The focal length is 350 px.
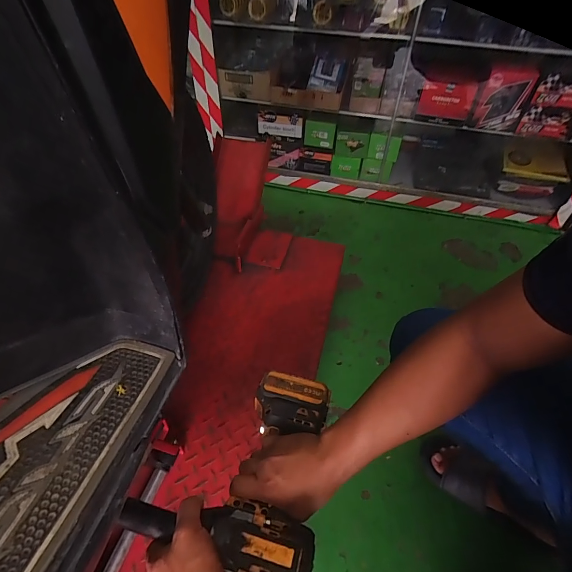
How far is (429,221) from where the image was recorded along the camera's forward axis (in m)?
1.258

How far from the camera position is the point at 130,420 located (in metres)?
0.358

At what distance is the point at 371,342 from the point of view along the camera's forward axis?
3.043 ft

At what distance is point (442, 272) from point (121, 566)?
3.464ft

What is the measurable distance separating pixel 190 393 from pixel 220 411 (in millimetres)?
70

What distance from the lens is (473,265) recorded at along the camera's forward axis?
1.135 m

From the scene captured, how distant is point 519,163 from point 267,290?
0.999 m

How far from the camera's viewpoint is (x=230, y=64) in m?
1.201

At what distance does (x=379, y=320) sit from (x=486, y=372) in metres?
0.597

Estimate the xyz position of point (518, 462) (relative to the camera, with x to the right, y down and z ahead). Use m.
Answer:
(0.289, 0.219, 0.431)

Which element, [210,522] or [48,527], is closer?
[48,527]

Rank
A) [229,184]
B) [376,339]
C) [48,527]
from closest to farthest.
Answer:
1. [48,527]
2. [376,339]
3. [229,184]

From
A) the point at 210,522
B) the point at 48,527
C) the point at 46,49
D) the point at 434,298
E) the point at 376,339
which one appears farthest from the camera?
the point at 434,298

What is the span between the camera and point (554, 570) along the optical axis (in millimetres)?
595

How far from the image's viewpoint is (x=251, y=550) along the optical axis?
0.373m

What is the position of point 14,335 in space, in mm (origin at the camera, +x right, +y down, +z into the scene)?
(-280, 51, 358)

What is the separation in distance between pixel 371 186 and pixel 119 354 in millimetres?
1134

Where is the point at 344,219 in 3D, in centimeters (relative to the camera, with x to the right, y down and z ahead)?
(21.3, -24.3, 126.9)

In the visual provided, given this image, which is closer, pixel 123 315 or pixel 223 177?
pixel 123 315

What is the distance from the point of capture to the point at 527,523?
597 mm

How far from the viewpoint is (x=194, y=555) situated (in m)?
0.345

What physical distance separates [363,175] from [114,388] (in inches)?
45.49
